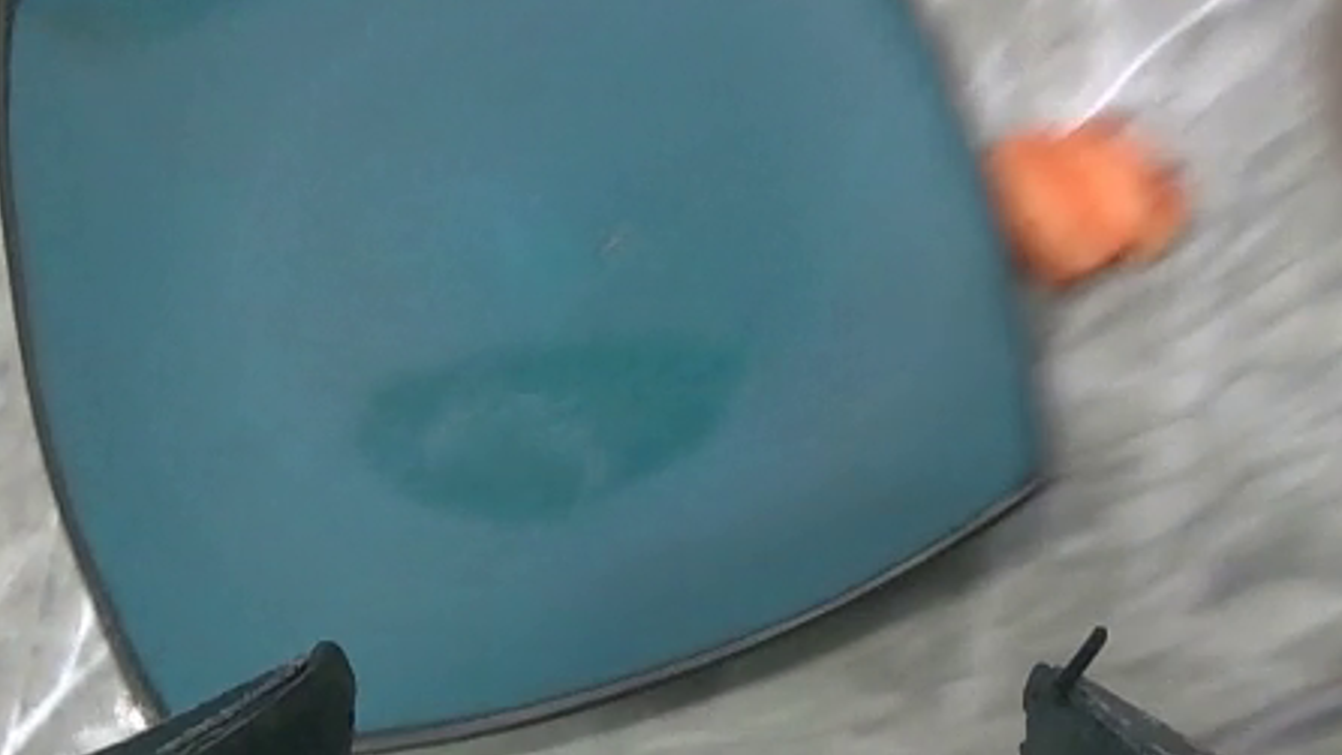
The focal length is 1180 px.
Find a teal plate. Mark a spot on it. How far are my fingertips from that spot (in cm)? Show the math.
Where the fingertips would meet: at (683, 686), depth ~ 14.9 cm
Teal plate: at (516, 299), depth ~ 23.2 cm
Forward = object depth - fingertip depth = 23.2 - 14.9 = 8.3 cm
Right of the fingertips ~ -3.6 cm
Down from the fingertips ~ -6.6 cm
Straight-line distance = sqrt(forward**2 + right**2 + down**2) = sqrt(8.3**2 + (-3.6)**2 + (-6.6)**2) = 11.2 cm
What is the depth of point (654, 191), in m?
0.236
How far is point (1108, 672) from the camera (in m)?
0.228
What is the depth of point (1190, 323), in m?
0.242
